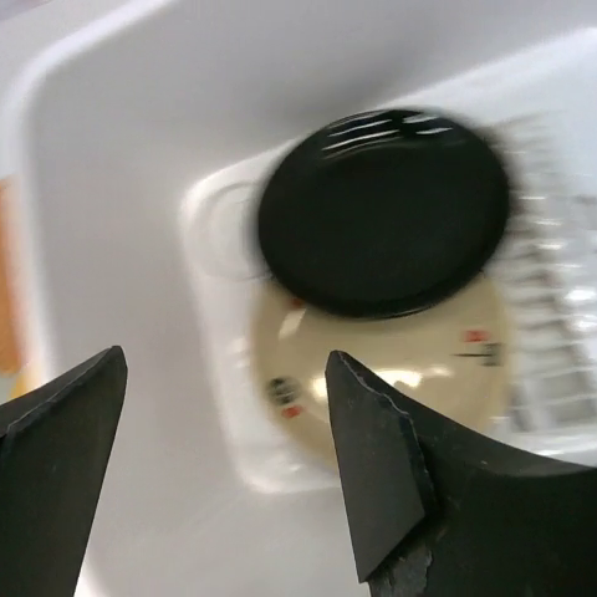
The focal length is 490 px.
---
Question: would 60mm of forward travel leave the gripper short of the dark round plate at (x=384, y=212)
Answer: yes

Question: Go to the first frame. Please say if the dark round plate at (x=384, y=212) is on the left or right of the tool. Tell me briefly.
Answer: My answer: right.

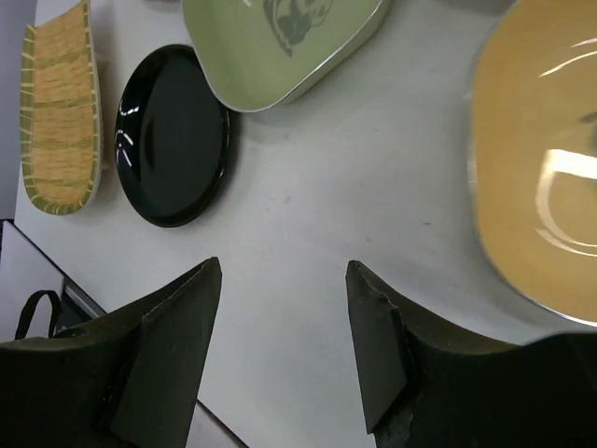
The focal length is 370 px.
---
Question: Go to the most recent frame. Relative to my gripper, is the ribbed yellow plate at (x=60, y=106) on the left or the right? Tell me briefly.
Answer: left

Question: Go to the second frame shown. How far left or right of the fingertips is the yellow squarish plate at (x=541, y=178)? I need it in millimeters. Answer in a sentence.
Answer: My estimate is 124mm to the right.

